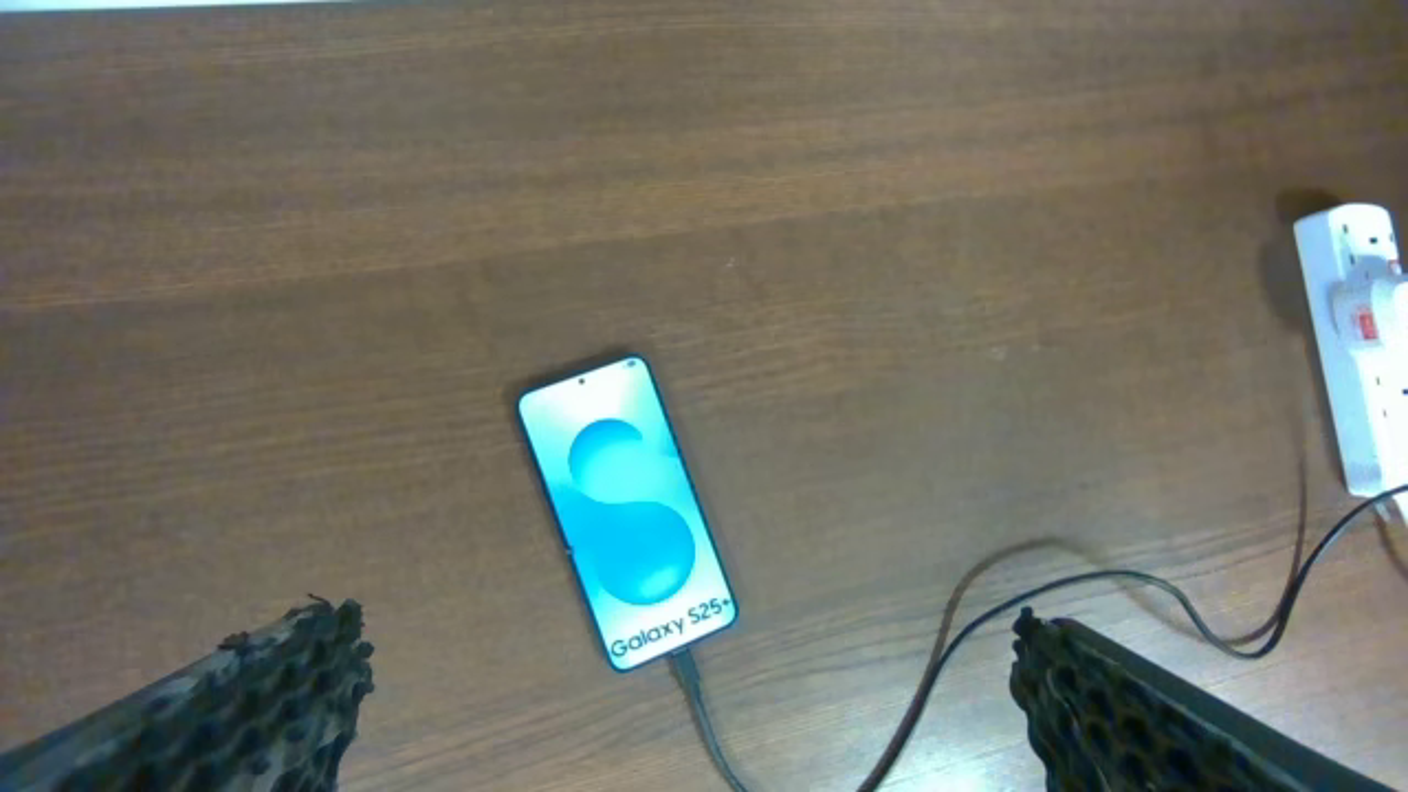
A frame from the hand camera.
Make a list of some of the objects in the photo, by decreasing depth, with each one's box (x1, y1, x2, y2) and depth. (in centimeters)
1. white power strip: [1294, 205, 1408, 497]; 49.9 cm
2. smartphone with blue screen: [519, 356, 737, 671]; 38.4 cm

